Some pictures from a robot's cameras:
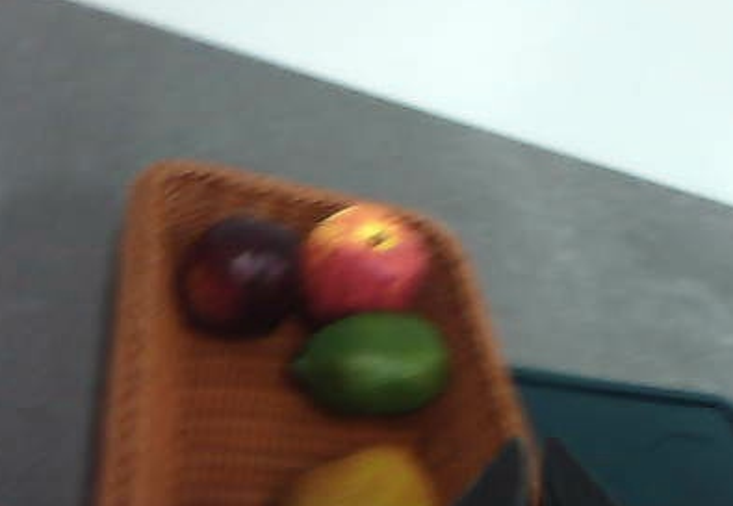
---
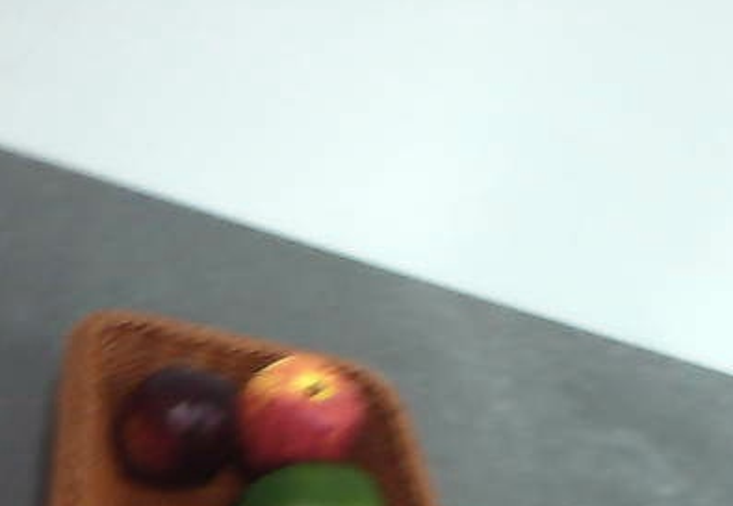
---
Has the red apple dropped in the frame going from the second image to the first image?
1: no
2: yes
1

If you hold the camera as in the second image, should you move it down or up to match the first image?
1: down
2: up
1

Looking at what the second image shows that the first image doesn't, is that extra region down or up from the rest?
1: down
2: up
2

